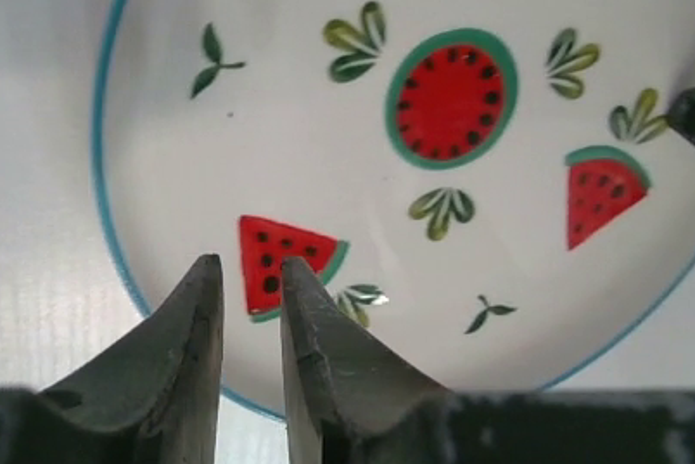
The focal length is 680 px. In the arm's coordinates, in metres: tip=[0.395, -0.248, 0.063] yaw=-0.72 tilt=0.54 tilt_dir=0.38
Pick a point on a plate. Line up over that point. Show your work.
Plate: at (272, 66)
Where the gripper would land: (210, 197)
Error right in the picture: about 0.017 m
Error up in the picture: about 0.035 m
Picture right, in the arm's axes = (cos(yaw), sin(yaw)) = (cos(-0.72), sin(-0.72)) = (0.752, -0.659)
Picture up, in the arm's axes = (-sin(yaw), cos(yaw)) = (0.659, 0.752)
Move = error right * picture right + error up * picture up = 0.017 * (0.752, -0.659) + 0.035 * (0.659, 0.752) = (0.036, 0.015) m
New position = tip + move = (0.395, -0.248) + (0.036, 0.015) = (0.431, -0.233) m
Distance to move = sqrt(0.036^2 + 0.015^2) = 0.039 m
Lined up before moving (within 0.02 m)? 0.039 >= 0.02, so no
